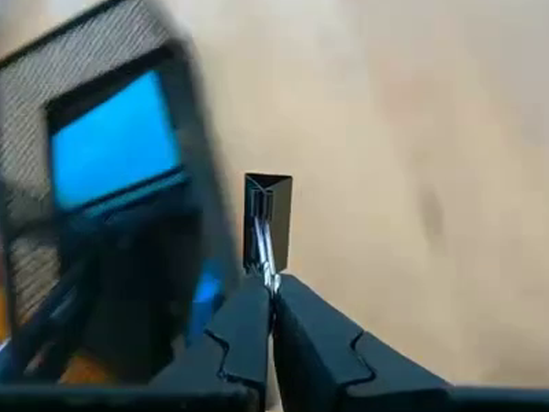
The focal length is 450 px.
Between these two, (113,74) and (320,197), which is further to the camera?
(113,74)

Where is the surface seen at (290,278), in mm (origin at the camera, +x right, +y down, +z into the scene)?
(3, 17, 105)

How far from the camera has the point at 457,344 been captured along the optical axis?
0.19 m

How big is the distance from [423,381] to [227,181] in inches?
7.06

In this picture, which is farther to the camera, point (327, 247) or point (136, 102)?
point (136, 102)

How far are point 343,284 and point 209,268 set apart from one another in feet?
0.20

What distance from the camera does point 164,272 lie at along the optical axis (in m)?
0.22

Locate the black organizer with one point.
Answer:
(24, 177)

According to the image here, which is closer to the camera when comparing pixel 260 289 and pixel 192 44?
pixel 260 289

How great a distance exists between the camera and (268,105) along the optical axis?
23.9cm

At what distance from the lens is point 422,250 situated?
0.20 metres

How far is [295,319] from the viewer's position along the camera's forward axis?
3.16 inches

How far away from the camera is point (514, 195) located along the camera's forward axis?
19.8 centimetres

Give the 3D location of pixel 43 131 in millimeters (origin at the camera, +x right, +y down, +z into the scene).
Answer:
(-143, -47, 260)

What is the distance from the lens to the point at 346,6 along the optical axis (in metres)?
0.24

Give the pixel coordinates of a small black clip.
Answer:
[268,219]

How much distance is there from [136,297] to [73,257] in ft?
0.14

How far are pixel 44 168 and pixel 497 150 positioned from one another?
23.6 centimetres

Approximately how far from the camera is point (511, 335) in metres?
0.18
